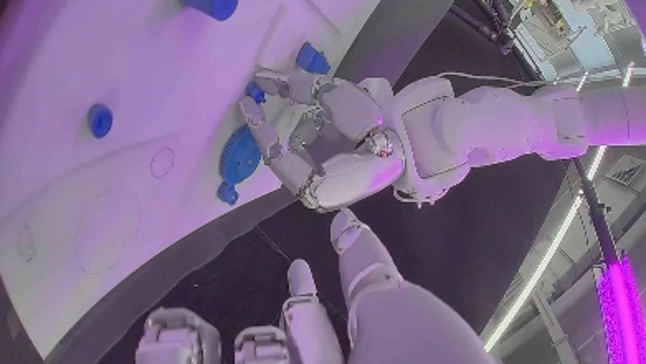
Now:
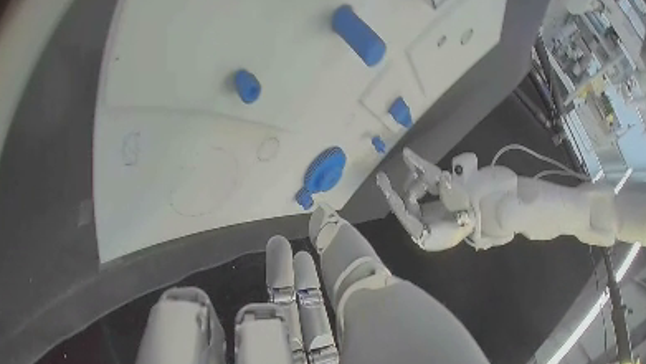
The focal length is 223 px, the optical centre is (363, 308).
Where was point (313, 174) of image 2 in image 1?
[225, 164]
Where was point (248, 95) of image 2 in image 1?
[98, 128]
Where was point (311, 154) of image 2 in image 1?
[219, 144]
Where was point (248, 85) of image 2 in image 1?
[96, 118]
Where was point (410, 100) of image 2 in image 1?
[320, 42]
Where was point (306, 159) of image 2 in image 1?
[215, 151]
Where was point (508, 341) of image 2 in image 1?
[488, 266]
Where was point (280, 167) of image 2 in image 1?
[185, 175]
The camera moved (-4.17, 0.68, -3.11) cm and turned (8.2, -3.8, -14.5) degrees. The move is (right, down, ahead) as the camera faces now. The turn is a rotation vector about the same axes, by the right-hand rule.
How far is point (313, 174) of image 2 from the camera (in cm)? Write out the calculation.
In image 1: (225, 164)
Lens distortion: too large to triangulate
Depth: about 25.6 cm
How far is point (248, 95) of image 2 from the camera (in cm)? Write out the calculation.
In image 1: (98, 128)
Lens distortion: too large to triangulate
Depth: about 10.1 cm
